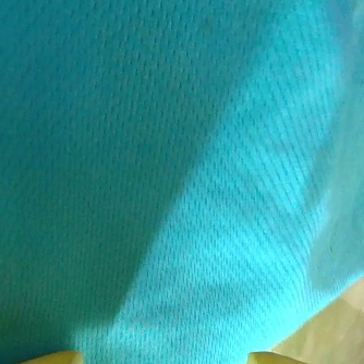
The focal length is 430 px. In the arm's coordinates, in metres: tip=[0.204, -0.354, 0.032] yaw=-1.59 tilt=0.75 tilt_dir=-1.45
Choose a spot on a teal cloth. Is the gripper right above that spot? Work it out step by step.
Teal cloth: at (138, 147)
Going straight down, the gripper lands at: (138, 326)
Error right in the picture ≈ 0.001 m
Error up in the picture ≈ 0.043 m
Picture right, in the arm's axes = (cos(yaw), sin(yaw)) = (cos(-1.59), sin(-1.59)) = (-0.019, -1.000)
Picture up, in the arm's axes = (-sin(yaw), cos(yaw)) = (1.000, -0.019)
Move = error right × picture right + error up × picture up = 0.001 × (-0.019, -1.000) + 0.043 × (1.000, -0.019) = (0.043, -0.002) m
Goal = tip + move = (0.204, -0.354) + (0.043, -0.002) = (0.247, -0.356) m
Length of the move = √(0.043² + (-0.002)²) = 0.043 m
Lined up (within 0.02 m)? 0.043 ≥ 0.02, so no
